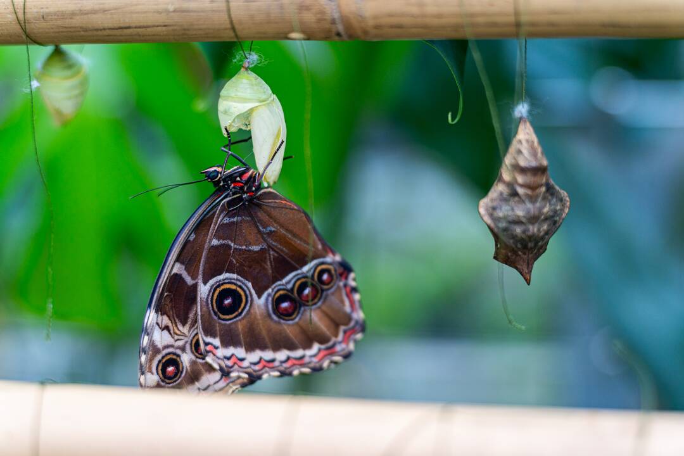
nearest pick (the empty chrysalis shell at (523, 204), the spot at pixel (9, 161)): empty chrysalis shell at (523, 204)
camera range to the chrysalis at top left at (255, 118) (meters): 0.245
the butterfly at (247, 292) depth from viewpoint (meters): 0.274
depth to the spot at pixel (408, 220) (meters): 0.407
